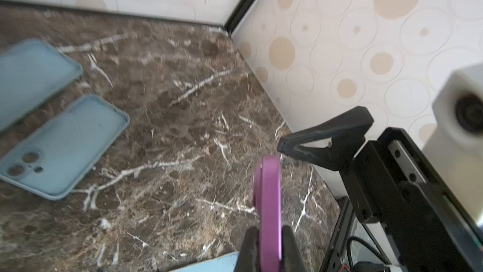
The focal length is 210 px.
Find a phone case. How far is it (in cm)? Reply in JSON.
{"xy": [50, 161], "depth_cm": 27.3}
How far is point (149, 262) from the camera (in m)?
0.292
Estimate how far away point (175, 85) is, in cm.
46.8
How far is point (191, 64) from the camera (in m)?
0.536
